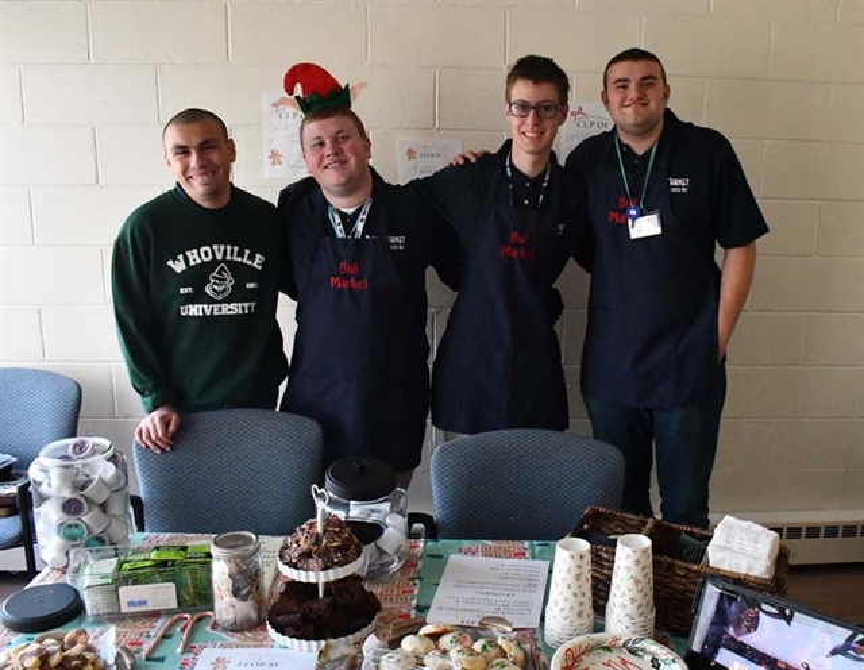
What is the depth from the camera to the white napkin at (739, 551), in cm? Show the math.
Edges: (709, 542), (777, 559)
True size across the view ≈ 10.7 cm
Size in pixels = √((777 − 709)² + (559 − 542)²) = 70 px
Focal length ≈ 780 px
Depth = focal length × true size ÷ size in pixels = 780 × 10.7 ÷ 70 = 119.2 cm
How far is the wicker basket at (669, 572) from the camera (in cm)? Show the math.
Edges: (572, 534), (786, 578)
True size across the view ≈ 34.6 cm
Size in pixels = √((786 − 572)² + (578 − 534)²) = 218 px
Depth = focal length × true size ÷ size in pixels = 780 × 34.6 ÷ 218 = 123.8 cm
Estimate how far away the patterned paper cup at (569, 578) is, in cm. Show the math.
Edges: (567, 536), (569, 617)
True size across the view ≈ 12.3 cm
Size in pixels = √((569 − 567)² + (617 − 536)²) = 81 px
Depth = focal length × true size ÷ size in pixels = 780 × 12.3 ÷ 81 = 118.4 cm
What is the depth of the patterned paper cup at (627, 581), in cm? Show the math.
Edges: (630, 533), (630, 616)
True size across the view ≈ 12.5 cm
Size in pixels = 616 − 533 = 83 px
Depth = focal length × true size ÷ size in pixels = 780 × 12.5 ÷ 83 = 117.5 cm
